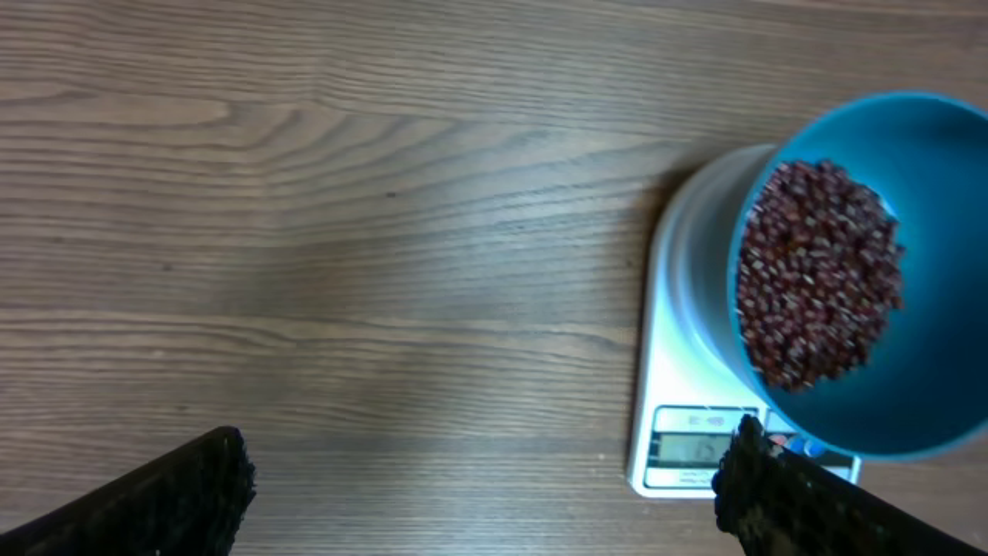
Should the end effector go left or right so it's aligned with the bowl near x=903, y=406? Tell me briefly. Going by the photo, right.
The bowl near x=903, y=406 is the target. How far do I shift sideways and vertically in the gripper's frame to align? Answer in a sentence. It's 21.4 cm to the right and 10.2 cm down in the gripper's frame.
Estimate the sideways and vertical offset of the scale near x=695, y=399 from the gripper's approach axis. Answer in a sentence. Move the gripper 12.3 cm to the right and 12.8 cm down.
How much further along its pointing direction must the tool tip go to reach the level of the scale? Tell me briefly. 17.3 cm.
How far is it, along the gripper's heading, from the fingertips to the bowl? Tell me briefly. Close to 13.4 cm.
